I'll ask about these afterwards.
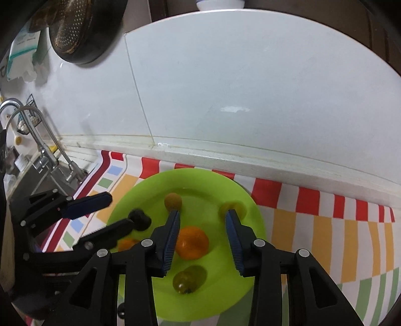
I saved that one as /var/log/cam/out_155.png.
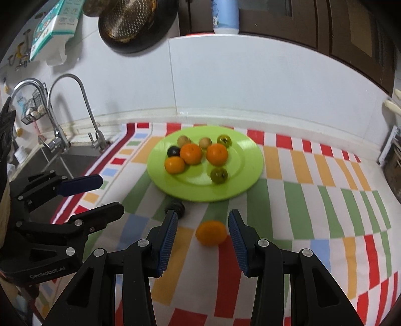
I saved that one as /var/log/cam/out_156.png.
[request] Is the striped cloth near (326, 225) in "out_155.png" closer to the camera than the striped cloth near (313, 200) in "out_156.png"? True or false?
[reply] true
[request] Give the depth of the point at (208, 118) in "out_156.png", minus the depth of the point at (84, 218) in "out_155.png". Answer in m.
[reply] 0.144 m
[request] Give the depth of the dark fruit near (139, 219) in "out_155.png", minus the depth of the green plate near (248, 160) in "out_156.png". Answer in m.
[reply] -0.094 m
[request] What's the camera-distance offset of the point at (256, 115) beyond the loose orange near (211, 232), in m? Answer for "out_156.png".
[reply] 0.172 m
